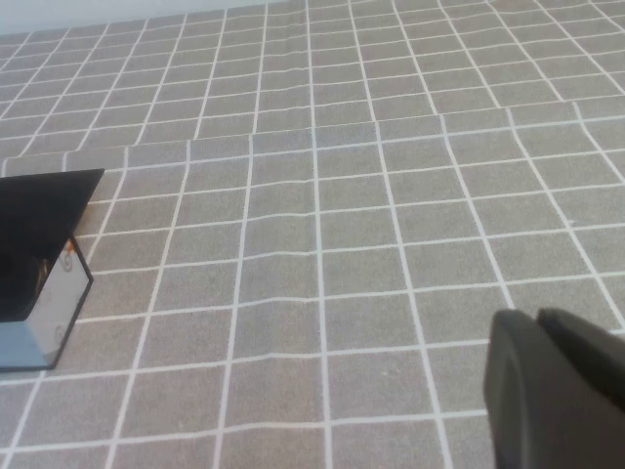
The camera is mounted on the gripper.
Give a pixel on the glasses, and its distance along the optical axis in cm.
I can't see the glasses here.

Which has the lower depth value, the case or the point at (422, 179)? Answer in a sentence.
From the camera's viewpoint, the closer of the case and the point at (422, 179) is the case.

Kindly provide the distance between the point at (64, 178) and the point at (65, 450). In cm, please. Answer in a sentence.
The distance of the point at (64, 178) from the point at (65, 450) is about 17.7 cm.

